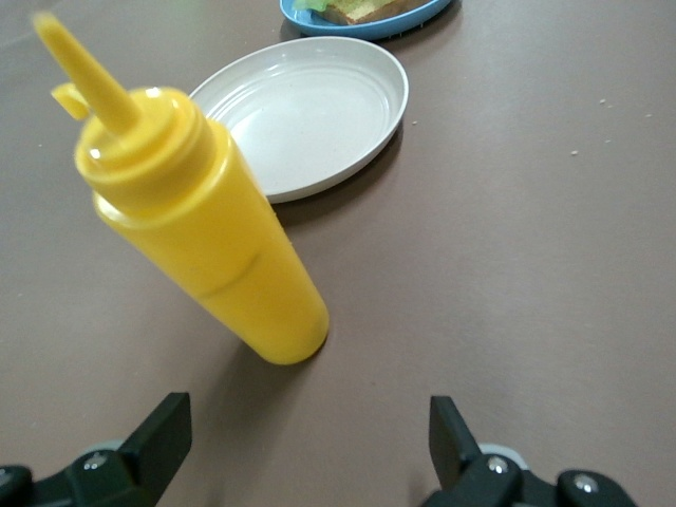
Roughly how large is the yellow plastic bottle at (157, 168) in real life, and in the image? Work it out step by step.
True span ~ 15.4 cm
Opposite edges: (62, 86), (327, 315)
Apparent span = sqrt((327 - 62)**2 + (315 - 86)**2) = 350 px
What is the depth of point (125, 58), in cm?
49.6
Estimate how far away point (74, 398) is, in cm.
23.8
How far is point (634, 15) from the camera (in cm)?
34.0
